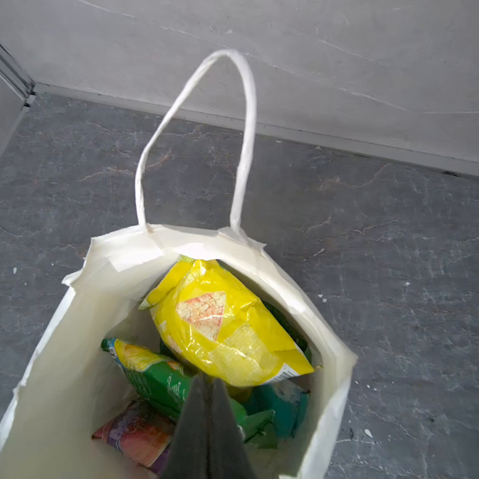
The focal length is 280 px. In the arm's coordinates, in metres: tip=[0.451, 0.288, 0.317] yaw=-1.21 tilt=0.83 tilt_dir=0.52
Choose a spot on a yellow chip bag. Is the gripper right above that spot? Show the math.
Yellow chip bag: at (216, 326)
Going straight down, the gripper lands at: (235, 361)
Error right in the picture ≈ -0.013 m
Error up in the picture ≈ 0.024 m
Picture right, in the arm's axes = (cos(yaw), sin(yaw)) = (cos(-1.21), sin(-1.21)) = (0.353, -0.936)
Picture up, in the arm's axes = (-sin(yaw), cos(yaw)) = (0.936, 0.353)
Move = error right × picture right + error up × picture up = -0.013 × (0.353, -0.936) + 0.024 × (0.936, 0.353) = (0.018, 0.021) m
Goal = tip + move = (0.451, 0.288) + (0.018, 0.021) = (0.469, 0.309) m
Length of the move = √(0.018² + 0.021²) = 0.028 m
Lined up (within 0.02 m)? 0.028 ≥ 0.02, so no
